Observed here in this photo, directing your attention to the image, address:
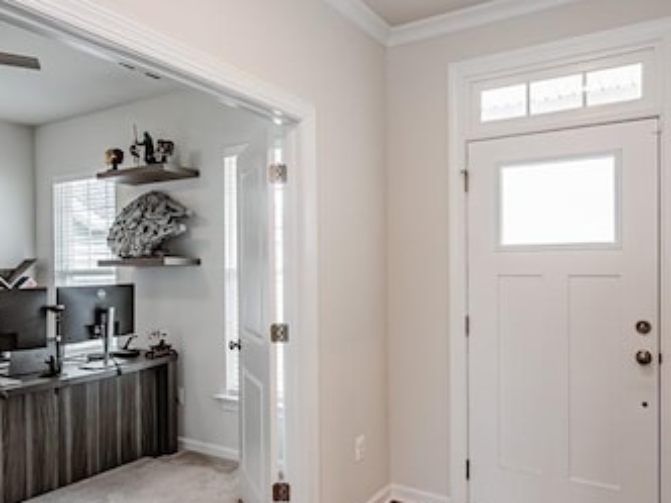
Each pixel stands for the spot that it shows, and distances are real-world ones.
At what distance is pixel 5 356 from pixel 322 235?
2.70 m

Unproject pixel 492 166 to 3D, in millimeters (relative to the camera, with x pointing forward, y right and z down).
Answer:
(2811, 850, -450)

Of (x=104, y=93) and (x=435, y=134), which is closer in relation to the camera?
(x=435, y=134)

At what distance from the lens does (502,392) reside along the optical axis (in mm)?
2769

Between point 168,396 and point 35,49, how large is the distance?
8.32 feet

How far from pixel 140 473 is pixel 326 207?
7.93ft

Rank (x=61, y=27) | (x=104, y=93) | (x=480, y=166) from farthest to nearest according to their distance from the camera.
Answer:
(x=104, y=93), (x=480, y=166), (x=61, y=27)

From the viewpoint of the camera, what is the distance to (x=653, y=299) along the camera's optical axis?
7.80ft

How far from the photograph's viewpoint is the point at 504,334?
9.06ft

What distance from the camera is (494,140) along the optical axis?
281 centimetres

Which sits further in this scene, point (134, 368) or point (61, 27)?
point (134, 368)

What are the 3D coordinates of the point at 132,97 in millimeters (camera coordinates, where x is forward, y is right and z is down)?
(4364, -1606, -1217)

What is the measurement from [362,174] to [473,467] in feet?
5.67

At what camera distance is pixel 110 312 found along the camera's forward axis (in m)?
3.91

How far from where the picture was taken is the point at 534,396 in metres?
2.67

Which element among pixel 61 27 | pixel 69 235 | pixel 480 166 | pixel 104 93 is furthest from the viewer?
pixel 69 235

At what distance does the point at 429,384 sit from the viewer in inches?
118

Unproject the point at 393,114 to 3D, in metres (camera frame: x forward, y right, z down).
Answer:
(3.13, 0.35, -0.80)

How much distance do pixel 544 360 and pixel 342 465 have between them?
3.83 ft

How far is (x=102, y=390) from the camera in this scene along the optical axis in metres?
3.70

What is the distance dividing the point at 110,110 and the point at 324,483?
3667 millimetres

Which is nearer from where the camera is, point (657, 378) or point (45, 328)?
point (657, 378)

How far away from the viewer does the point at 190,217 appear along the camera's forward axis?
13.6 feet
